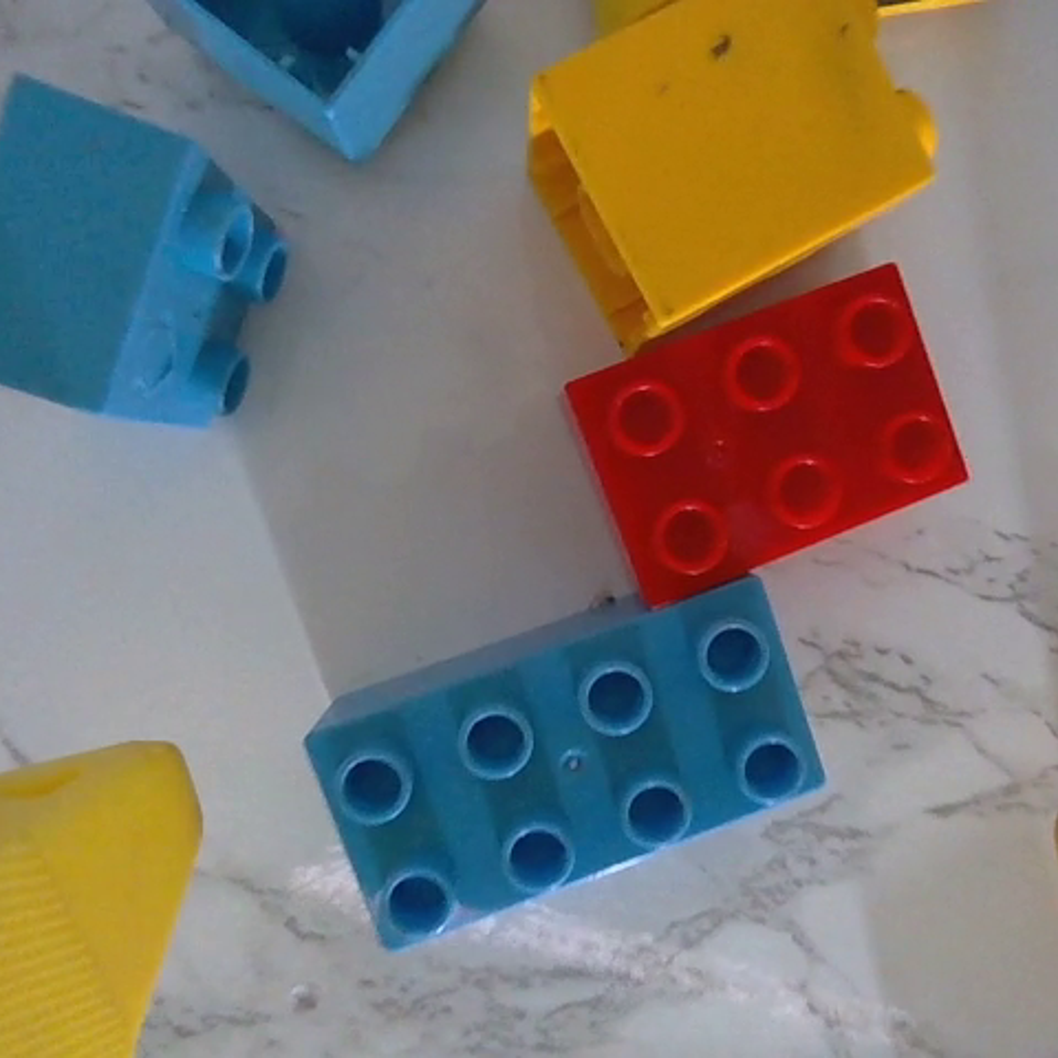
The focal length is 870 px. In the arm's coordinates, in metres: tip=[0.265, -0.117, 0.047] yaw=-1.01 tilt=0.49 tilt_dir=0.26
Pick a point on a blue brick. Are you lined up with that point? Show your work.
Blue brick: pixel (525, 765)
Going straight down, the gripper lands at: (607, 746)
Error right in the image ~ -0.010 m
Error up in the image ~ -0.002 m
Image right, in the arm's axes = (cos(yaw), sin(yaw)) = (cos(-1.01), sin(-1.01)) = (0.532, -0.847)
Image up, in the arm's axes = (-sin(yaw), cos(yaw)) = (0.847, 0.532)
Move = error right * image right + error up * image up = -0.010 * (0.532, -0.847) + (-0.002) * (0.847, 0.532) = (-0.007, 0.007) m
New position = tip + move = (0.265, -0.117) + (-0.007, 0.007) = (0.258, -0.110) m
Length of the move = sqrt((-0.007)**2 + 0.007**2) = 0.010 m
Lined up (within 0.02 m)? 0.010 < 0.02, so yes
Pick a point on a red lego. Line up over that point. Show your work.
Red lego: pixel (761, 435)
Going straight down, the gripper lands at: (607, 746)
Error right in the image ~ 0.020 m
Error up in the image ~ 0.041 m
Image right, in the arm's axes = (cos(yaw), sin(yaw)) = (cos(-1.01), sin(-1.01)) = (0.532, -0.847)
Image up, in the arm's axes = (-sin(yaw), cos(yaw)) = (0.847, 0.532)
Move = error right * image right + error up * image up = 0.020 * (0.532, -0.847) + 0.041 * (0.847, 0.532) = (0.045, 0.005) m
New position = tip + move = (0.265, -0.117) + (0.045, 0.005) = (0.310, -0.112) m
Length of the move = sqrt(0.045**2 + 0.005**2) = 0.045 m
Lined up before the move (within 0.02 m)? 0.045 >= 0.02, so no
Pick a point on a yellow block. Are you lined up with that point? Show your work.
Yellow block: pixel (721, 137)
Going straight down, the gripper lands at: (607, 746)
Error right in the image ~ 0.011 m
Error up in the image ~ 0.074 m
Image right, in the arm's axes = (cos(yaw), sin(yaw)) = (cos(-1.01), sin(-1.01)) = (0.532, -0.847)
Image up, in the arm's axes = (-sin(yaw), cos(yaw)) = (0.847, 0.532)
Move = error right * image right + error up * image up = 0.011 * (0.532, -0.847) + 0.074 * (0.847, 0.532) = (0.069, 0.030) m
New position = tip + move = (0.265, -0.117) + (0.069, 0.030) = (0.334, -0.087) m
Length of the move = sqrt(0.069**2 + 0.030**2) = 0.075 m
Lined up (within 0.02 m)? 0.075 >= 0.02, so no
